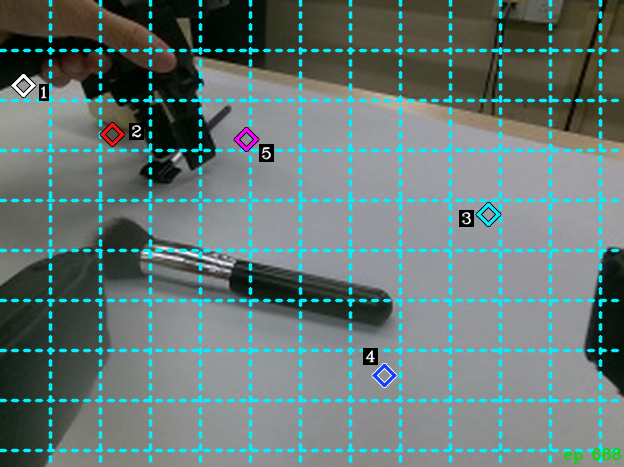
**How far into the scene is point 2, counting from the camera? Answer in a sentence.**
Point 2 appears at a camera distance of 17.1 in.

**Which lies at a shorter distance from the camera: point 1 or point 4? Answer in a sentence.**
Of point 1 and point 4, the one in front from the camera's view is point 4.

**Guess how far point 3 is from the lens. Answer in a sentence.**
The camera sees point 3 at a depth of 12.8 in.

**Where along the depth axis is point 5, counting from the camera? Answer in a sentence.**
The depth of point 5 is 16.8 in.

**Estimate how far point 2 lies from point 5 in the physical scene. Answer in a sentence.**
distance from point 5 to point 2 is roughly 4.8 in

